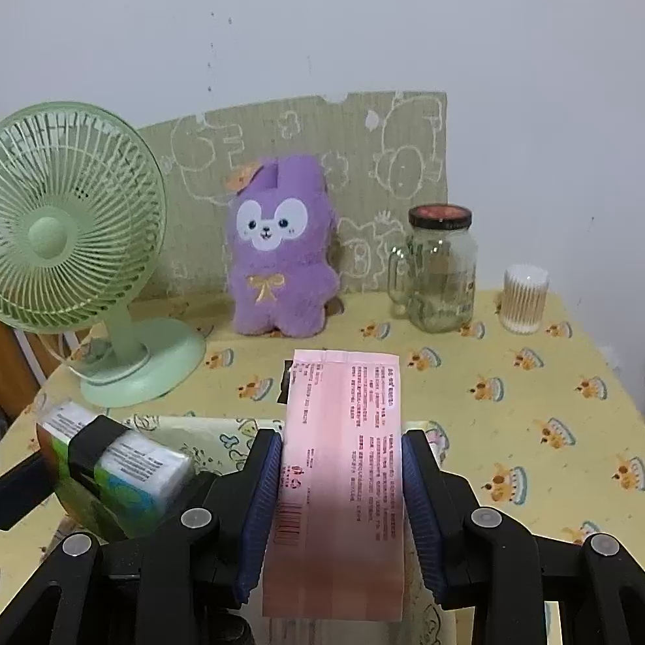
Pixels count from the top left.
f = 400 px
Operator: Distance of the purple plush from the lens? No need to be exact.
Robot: 18 inches
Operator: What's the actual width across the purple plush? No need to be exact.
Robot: 5 inches
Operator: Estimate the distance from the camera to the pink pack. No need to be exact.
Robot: 4 inches
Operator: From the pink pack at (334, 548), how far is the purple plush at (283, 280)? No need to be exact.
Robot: 15 inches
